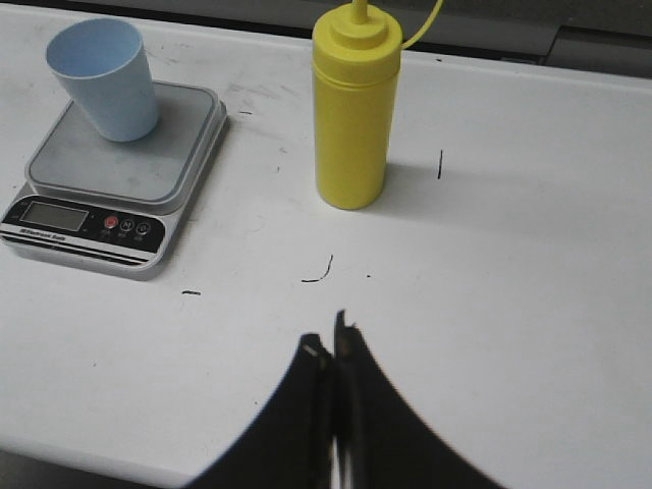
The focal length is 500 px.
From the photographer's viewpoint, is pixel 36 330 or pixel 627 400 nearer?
pixel 627 400

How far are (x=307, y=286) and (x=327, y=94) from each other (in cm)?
15.6

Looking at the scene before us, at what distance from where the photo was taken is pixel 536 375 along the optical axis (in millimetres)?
367

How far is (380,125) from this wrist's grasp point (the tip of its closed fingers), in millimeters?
281

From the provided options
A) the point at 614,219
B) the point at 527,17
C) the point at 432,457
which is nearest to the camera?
the point at 432,457

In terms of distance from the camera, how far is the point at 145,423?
354mm

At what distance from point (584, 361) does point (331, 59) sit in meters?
0.28

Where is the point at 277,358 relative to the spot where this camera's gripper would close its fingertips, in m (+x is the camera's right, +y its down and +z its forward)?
(-0.040, 0.062, 0.262)

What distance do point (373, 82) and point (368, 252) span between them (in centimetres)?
15.2

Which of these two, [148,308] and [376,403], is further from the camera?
[148,308]

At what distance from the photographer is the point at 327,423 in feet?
0.28

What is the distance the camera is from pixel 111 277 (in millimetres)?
418

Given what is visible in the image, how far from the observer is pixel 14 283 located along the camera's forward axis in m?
0.42

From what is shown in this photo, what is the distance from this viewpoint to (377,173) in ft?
1.39

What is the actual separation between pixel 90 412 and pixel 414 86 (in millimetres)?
432

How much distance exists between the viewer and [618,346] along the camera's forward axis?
14.88 inches

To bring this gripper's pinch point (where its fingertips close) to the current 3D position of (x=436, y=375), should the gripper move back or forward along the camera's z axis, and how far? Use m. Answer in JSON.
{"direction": "forward", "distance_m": 0.252}

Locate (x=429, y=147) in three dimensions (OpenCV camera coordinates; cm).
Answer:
(9.9, -8.6, 49.6)

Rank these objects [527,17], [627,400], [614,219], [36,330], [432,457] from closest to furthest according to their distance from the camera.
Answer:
[432,457], [627,400], [36,330], [614,219], [527,17]

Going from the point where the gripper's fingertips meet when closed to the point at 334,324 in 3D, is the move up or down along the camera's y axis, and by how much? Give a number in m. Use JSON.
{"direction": "down", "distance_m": 0.039}

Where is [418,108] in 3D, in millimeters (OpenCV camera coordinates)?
(93, -132, 526)

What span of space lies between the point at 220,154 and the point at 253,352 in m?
0.21

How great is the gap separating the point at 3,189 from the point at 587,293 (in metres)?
0.52

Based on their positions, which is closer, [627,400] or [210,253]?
[627,400]

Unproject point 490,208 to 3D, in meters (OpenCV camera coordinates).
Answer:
(0.146, -0.023, 0.453)

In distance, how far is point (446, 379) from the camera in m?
0.37

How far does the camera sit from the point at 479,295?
0.40m
